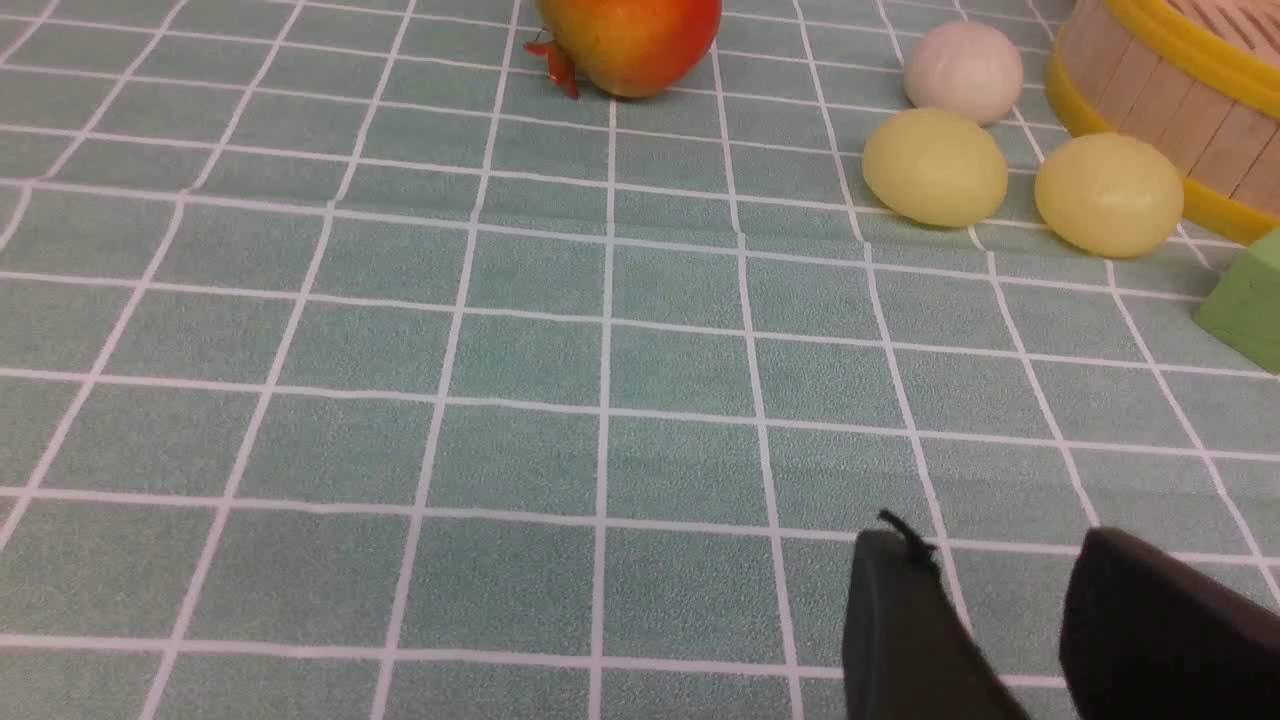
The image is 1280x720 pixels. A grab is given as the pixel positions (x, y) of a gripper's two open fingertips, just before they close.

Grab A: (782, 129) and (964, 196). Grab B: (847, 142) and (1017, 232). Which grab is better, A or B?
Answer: B

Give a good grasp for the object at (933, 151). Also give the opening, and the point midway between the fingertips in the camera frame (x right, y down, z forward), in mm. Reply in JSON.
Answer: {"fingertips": [[833, 155], [1022, 223]], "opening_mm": 79, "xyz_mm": [114, -74, 366]}

